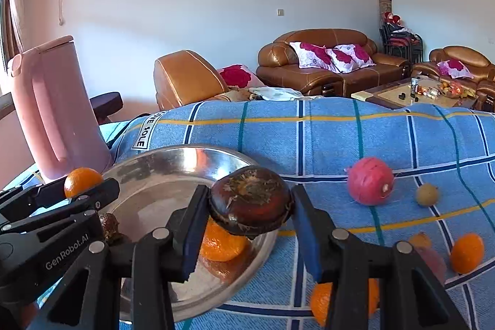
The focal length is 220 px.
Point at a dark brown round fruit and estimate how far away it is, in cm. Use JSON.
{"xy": [250, 202], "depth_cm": 9.7}
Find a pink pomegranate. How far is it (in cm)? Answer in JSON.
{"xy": [369, 182], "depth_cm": 18.8}
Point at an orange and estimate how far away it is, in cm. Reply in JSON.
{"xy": [220, 246], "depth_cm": 15.9}
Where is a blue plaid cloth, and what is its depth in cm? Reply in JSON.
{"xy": [422, 136], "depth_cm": 22.9}
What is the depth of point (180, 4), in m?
1.97
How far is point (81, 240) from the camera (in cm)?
8.0
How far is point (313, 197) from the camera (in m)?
0.23
